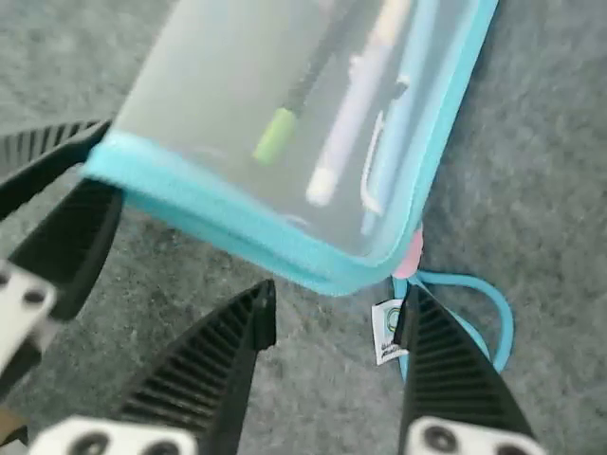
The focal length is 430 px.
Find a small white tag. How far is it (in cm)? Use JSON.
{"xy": [384, 313], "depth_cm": 23.0}
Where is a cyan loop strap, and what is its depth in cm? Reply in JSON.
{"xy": [503, 351], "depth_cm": 23.3}
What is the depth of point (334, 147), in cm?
20.0
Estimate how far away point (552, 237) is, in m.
0.239
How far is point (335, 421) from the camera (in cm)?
23.5
